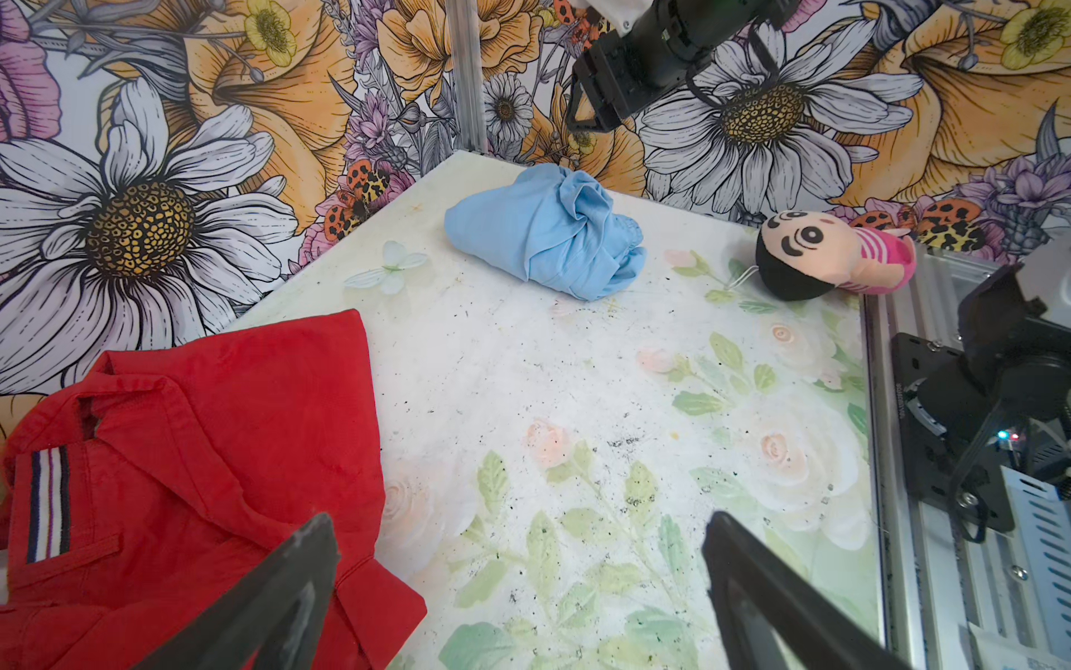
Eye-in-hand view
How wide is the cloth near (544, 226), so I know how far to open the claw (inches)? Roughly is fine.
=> Maybe 6 in.
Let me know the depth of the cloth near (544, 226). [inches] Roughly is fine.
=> Roughly 19 in.
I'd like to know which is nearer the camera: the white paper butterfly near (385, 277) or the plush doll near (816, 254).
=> I'd say the plush doll.
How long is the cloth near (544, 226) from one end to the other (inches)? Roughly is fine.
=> About 10 in, I think.
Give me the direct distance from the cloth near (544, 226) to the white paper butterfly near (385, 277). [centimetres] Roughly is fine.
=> Straight line: 24 cm.
